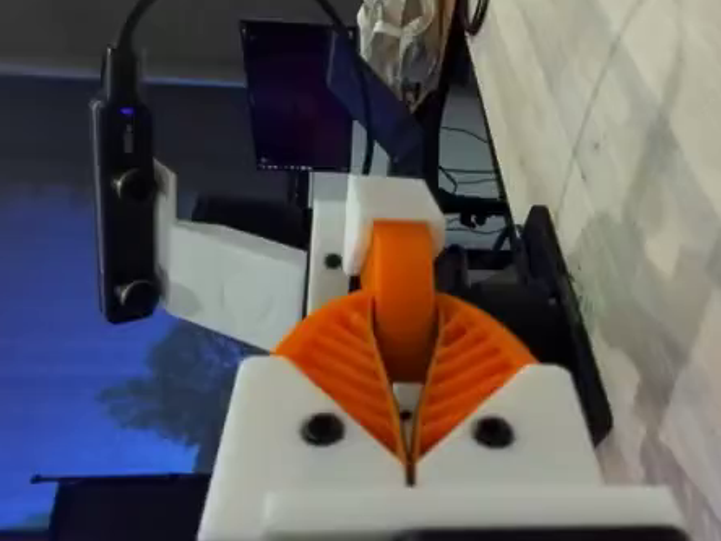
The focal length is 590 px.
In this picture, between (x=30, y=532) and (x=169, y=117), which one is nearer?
(x=30, y=532)

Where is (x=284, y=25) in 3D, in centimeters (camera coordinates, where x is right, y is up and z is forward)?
(-21.5, 70.5, 171.7)

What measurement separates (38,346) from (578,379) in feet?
8.746

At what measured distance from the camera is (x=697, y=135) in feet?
0.965

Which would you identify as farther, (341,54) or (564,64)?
(341,54)

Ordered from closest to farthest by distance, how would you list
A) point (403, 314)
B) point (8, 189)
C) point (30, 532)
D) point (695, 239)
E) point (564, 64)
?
point (403, 314)
point (695, 239)
point (564, 64)
point (30, 532)
point (8, 189)

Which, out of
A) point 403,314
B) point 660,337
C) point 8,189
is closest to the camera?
point 403,314

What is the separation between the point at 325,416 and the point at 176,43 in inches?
136.25

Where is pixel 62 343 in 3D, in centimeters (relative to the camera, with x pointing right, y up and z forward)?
(-126.4, -31.1, 260.4)

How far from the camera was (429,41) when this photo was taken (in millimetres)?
1401

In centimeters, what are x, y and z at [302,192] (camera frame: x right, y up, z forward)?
(-24.7, 33.9, 259.2)

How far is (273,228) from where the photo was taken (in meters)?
0.368

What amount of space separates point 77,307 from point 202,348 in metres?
0.581

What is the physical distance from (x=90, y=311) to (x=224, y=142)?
1.051m

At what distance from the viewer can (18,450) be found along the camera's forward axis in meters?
2.371

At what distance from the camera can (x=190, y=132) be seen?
10.158ft

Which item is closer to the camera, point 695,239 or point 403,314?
point 403,314

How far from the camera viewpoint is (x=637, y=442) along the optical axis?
0.342 m

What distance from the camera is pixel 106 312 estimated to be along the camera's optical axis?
1.136 ft

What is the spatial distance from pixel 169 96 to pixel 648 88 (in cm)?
320.5

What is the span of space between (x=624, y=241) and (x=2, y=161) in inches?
132.13

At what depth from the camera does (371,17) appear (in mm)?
1430

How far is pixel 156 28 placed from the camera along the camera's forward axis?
3.150 metres
